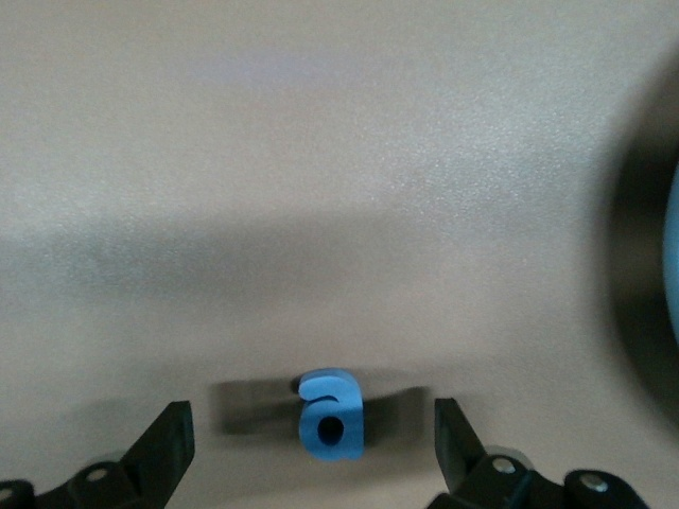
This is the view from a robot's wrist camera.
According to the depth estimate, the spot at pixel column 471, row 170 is 148 millimetres from the camera.
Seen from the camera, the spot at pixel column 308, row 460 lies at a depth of 159 millimetres.
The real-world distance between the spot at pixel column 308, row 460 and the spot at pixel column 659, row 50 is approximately 197 millimetres.
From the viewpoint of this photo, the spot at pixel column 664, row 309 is 152 millimetres away.
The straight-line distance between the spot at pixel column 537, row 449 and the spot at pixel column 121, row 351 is 165 millimetres.
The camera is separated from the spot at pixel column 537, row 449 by 158 millimetres.
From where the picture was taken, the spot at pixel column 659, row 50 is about 143 millimetres away.
